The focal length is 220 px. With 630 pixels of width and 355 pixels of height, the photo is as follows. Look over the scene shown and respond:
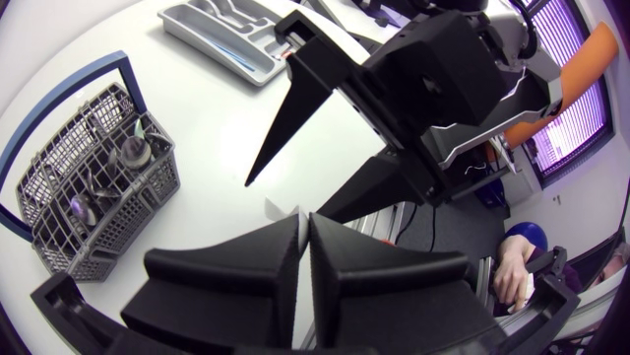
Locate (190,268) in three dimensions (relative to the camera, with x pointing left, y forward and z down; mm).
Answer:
(23, 37, 22)

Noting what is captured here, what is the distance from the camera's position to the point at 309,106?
115mm

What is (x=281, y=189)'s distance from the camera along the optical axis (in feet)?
1.213

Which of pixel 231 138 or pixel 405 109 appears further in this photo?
pixel 231 138

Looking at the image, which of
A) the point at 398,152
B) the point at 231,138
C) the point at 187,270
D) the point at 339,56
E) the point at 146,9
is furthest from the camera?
the point at 146,9

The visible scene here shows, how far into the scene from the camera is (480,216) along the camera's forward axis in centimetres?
187.4

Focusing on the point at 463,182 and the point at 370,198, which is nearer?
the point at 370,198

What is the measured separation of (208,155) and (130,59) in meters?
0.322

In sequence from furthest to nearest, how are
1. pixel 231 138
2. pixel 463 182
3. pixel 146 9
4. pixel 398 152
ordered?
pixel 463 182 > pixel 146 9 > pixel 231 138 > pixel 398 152

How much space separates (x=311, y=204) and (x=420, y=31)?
13.18 inches

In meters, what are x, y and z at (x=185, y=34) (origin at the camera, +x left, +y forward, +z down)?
(0.278, 0.400, -0.292)

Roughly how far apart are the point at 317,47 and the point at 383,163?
3.00 inches

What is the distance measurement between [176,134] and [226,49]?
0.261 m

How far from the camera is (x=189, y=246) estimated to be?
0.269 metres

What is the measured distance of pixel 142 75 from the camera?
13.69 inches

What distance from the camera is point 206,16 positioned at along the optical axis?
0.430 metres

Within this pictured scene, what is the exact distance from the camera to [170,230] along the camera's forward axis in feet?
0.876

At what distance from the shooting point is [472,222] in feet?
5.725

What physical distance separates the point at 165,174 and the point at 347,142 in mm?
368

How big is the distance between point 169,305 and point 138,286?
30.8 cm

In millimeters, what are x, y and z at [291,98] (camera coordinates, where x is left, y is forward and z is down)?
(7, 115, -33)

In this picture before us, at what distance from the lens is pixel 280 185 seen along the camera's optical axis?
0.372 meters
